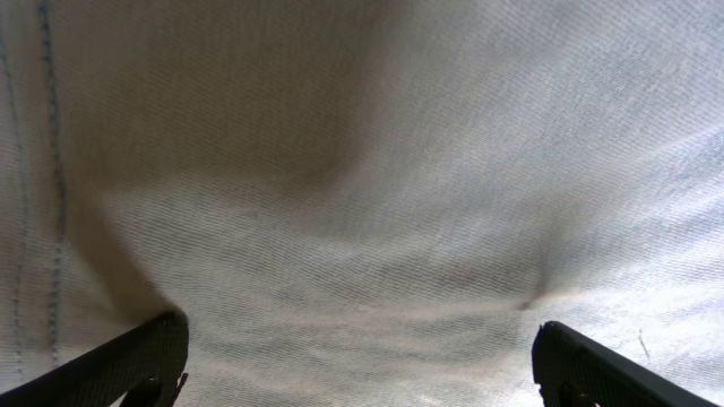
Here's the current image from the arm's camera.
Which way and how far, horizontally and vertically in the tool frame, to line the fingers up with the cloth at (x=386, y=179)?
Shift 0.6 cm right and 4.1 cm up.
